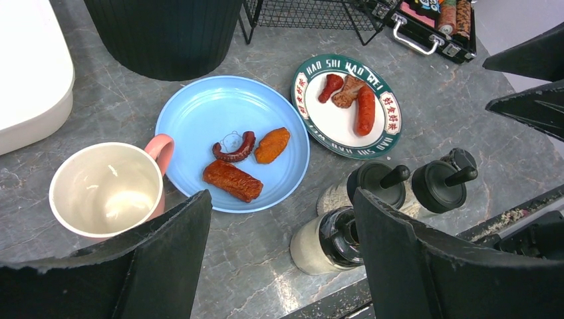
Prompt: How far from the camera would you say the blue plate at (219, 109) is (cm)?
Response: 40.5 cm

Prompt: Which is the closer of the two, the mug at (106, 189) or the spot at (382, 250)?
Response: the spot at (382, 250)

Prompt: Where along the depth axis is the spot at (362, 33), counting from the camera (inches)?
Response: 23.3 in

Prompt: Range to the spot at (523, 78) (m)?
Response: 0.683 m

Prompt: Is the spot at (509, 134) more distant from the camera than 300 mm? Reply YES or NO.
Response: YES

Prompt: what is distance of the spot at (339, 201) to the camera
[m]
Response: 0.341 m

